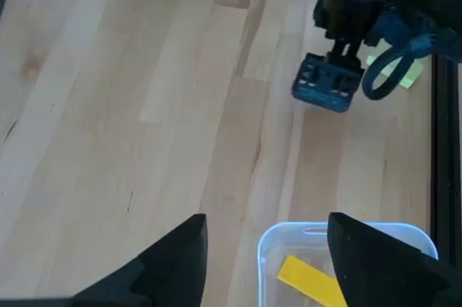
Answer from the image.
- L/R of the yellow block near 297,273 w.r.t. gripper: right
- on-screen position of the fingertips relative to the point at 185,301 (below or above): above
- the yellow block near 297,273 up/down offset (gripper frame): 13.7 centimeters down
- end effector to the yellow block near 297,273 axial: 16.1 centimeters
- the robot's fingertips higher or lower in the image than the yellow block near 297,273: higher
